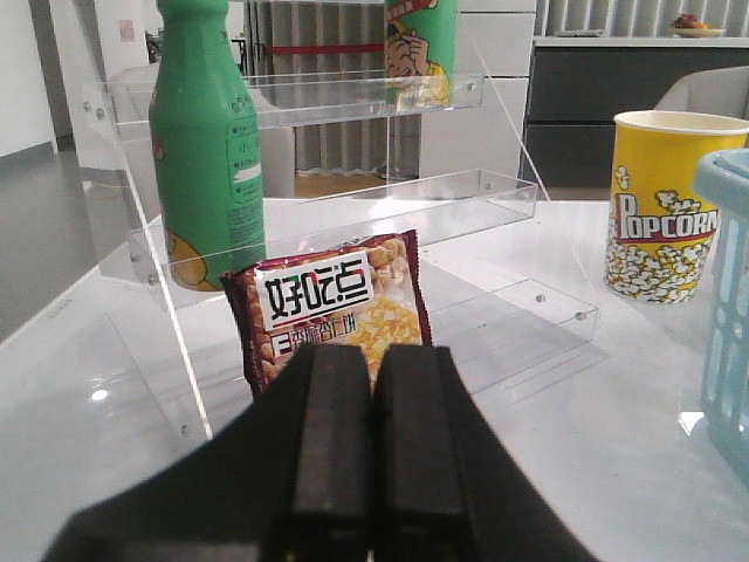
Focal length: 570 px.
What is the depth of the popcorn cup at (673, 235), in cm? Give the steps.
Actual span ≈ 19.5 cm
Opposite edges: (669, 302), (682, 113)
Span in pixels = sqrt((682 - 669)^2 + (302 - 113)^2) = 189 px
Distance from the camera = focal length * actual span / span in pixels = 570 * 19.5 / 189 = 58.8 cm
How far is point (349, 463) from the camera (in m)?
0.08
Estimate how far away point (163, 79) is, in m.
0.34
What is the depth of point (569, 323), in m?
0.55
